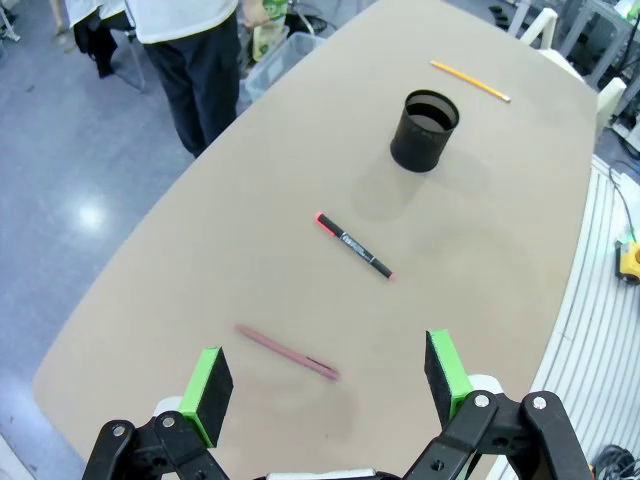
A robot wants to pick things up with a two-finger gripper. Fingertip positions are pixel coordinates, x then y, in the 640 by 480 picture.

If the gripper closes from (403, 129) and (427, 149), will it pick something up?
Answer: No

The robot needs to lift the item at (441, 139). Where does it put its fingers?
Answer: [[394, 123], [446, 150]]

